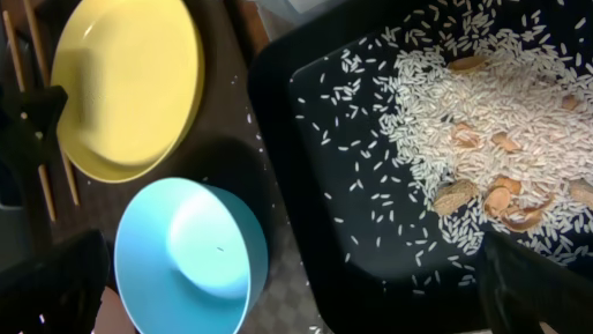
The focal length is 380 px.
[request] Please report the distance between the fingertips and the yellow plate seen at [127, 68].
[reply] Something like 30.1 cm.
[request] Horizontal alignment with the blue bowl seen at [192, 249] requires moving which way, left or right?
[reply] Left, no doubt.
[request] how much further forward from the gripper tips to the blue bowl
[reply] Roughly 15.8 cm.
